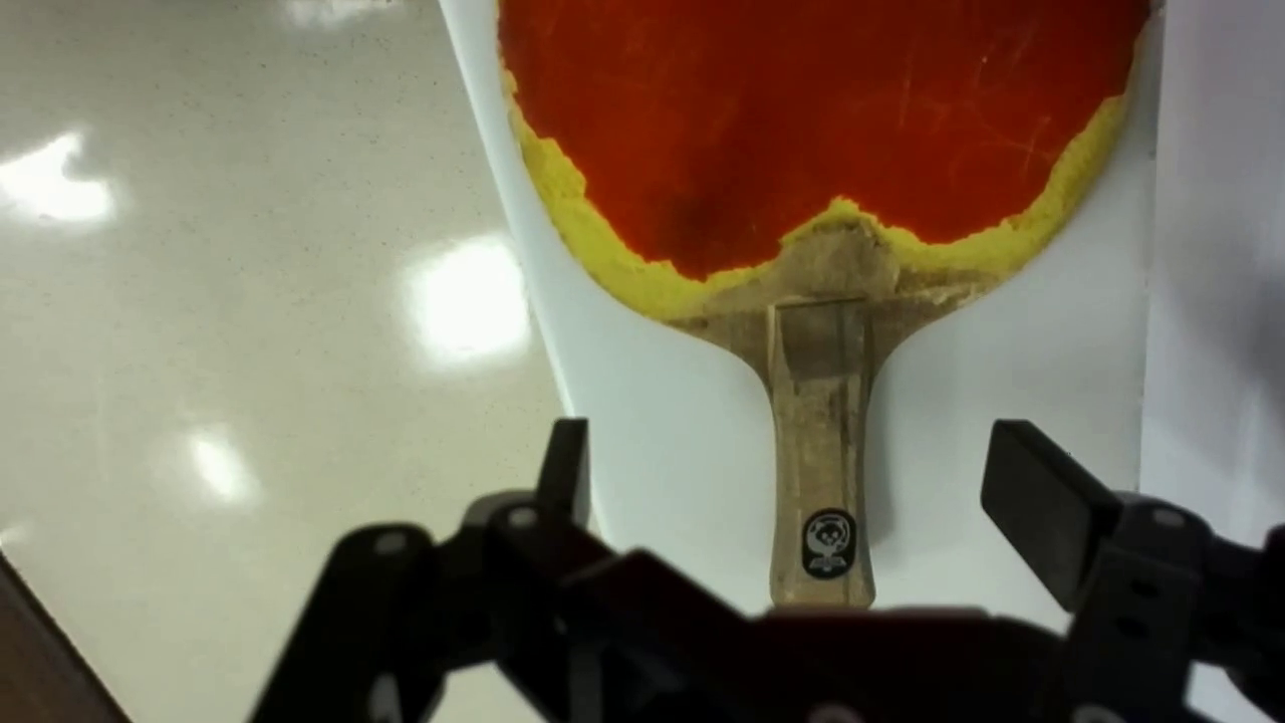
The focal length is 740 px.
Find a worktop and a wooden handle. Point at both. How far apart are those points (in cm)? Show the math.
Worktop: at (683, 431), depth ≈ 21.5 cm
Wooden handle: at (822, 452), depth ≈ 20.0 cm
Difference in the image plane ≈ 3.7 cm
Depth difference = 21.5 − 20.0 = 1.5 cm
Total distance = √(difference in the image plane² + depth difference²) = √(3.7² + 1.5²) = 4.0 cm
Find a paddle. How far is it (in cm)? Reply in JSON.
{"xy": [804, 180], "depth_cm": 18.0}
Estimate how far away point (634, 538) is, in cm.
23.2
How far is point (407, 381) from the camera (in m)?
1.215
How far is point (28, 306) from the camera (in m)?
1.164
